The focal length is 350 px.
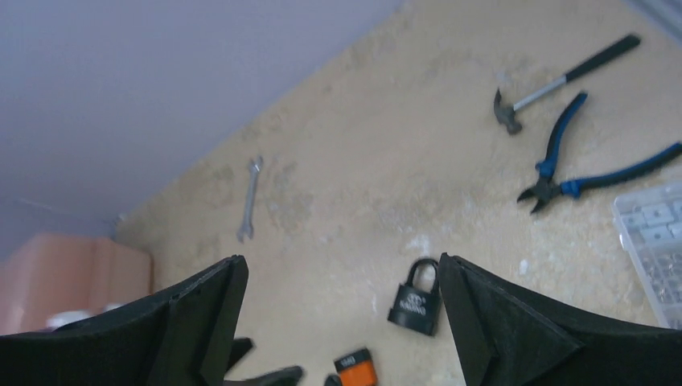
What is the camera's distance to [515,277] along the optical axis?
38.4cm

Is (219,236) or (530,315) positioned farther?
(219,236)

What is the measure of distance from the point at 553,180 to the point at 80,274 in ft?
2.529

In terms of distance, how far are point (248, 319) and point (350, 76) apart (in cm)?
45.3

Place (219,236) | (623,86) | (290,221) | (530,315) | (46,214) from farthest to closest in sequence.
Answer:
(46,214) → (219,236) → (290,221) → (623,86) → (530,315)

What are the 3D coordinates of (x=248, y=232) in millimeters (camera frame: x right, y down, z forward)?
(-179, 62, 633)

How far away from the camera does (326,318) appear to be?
1.613 feet

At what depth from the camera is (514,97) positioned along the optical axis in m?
0.453

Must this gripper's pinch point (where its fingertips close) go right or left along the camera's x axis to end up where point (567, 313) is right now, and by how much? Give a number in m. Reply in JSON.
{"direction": "right", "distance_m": 0.055}

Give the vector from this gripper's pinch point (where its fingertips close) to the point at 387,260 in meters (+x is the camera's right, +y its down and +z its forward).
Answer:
(0.055, 0.058, 0.325)

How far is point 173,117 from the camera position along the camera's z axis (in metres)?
0.709

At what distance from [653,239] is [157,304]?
40.7 cm

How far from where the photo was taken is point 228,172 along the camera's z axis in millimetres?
733

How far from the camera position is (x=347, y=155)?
1.875ft

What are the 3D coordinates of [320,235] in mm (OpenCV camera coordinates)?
(-42, 58, 547)

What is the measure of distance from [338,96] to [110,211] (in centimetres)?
69.2

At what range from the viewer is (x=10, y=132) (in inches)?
25.58

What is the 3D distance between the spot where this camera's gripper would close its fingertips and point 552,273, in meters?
0.313

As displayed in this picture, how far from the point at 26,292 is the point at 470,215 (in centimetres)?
69.7

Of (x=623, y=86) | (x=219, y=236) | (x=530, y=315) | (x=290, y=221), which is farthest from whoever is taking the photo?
(x=219, y=236)

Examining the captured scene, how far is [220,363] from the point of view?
118mm

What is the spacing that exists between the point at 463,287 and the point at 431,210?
35.1cm

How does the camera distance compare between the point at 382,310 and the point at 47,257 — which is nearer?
the point at 382,310

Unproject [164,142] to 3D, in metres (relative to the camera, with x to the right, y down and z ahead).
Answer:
(-0.399, -0.120, 0.757)

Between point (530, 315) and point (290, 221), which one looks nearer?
point (530, 315)

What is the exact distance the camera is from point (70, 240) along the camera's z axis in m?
0.635

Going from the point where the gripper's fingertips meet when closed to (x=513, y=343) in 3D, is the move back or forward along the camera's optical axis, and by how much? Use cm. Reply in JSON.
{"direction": "back", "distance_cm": 6.4}
